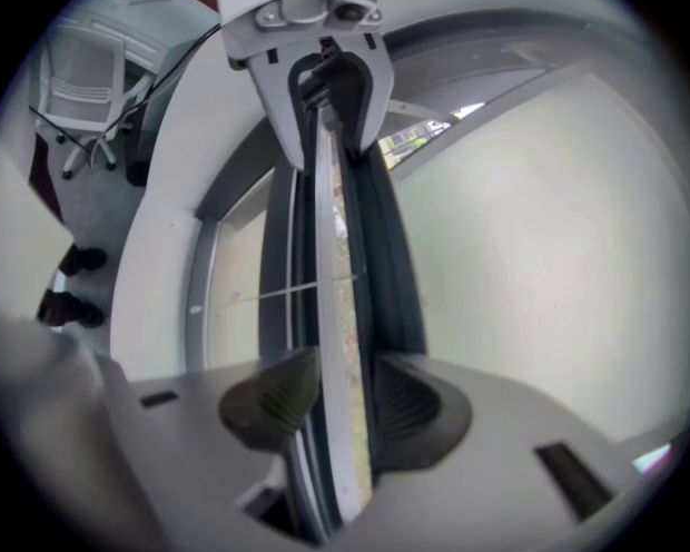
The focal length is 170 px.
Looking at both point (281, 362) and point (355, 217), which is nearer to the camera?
point (281, 362)

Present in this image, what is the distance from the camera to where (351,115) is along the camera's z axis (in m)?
0.115

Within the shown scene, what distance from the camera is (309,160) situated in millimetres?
119

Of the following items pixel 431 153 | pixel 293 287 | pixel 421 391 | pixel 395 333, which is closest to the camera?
pixel 421 391

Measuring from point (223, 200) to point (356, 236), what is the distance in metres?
0.715

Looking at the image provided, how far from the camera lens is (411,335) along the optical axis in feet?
0.351

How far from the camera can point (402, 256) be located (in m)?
0.116

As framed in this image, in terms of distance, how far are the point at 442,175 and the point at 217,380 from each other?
21.43 inches

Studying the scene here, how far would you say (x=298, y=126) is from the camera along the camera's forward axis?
0.311 feet

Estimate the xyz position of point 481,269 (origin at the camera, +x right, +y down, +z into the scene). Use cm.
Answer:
(28.3, -1.0, 29.2)

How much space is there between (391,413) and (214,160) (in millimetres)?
737

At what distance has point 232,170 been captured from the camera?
434 millimetres

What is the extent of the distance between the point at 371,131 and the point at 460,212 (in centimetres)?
33.2

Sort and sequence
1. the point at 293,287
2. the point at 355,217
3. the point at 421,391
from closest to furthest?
the point at 421,391, the point at 355,217, the point at 293,287

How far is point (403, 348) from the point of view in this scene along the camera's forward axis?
10.7 centimetres

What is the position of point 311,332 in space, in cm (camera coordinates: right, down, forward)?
(-3.2, 5.4, 15.5)

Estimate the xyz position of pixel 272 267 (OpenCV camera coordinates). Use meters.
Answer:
(-0.086, -0.009, 0.189)

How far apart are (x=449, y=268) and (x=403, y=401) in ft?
1.142

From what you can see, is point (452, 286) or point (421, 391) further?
point (452, 286)

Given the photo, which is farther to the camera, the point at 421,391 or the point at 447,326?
the point at 447,326

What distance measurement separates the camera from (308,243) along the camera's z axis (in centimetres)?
17.2

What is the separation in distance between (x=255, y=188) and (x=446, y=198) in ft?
2.032

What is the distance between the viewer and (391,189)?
0.413ft
